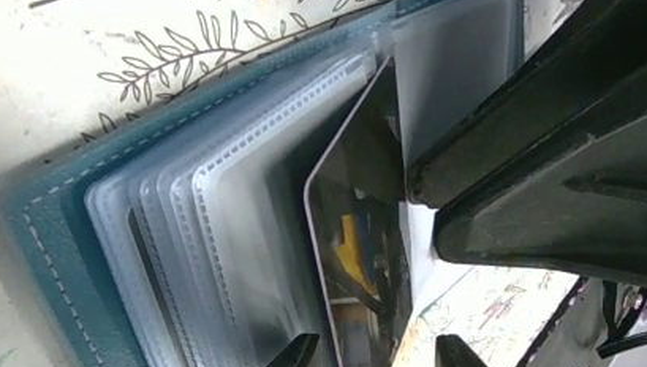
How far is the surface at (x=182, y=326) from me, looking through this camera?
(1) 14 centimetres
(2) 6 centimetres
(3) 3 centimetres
1
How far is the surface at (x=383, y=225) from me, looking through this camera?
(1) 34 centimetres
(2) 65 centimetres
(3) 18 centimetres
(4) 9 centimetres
3
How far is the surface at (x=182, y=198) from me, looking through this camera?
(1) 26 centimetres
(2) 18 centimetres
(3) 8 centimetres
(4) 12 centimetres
4
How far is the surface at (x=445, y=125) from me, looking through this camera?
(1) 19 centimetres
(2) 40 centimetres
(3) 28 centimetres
1
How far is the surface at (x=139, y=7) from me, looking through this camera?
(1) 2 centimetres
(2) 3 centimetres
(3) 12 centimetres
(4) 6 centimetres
3
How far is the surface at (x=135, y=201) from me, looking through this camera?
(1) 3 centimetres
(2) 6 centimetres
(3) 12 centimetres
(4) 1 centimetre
3
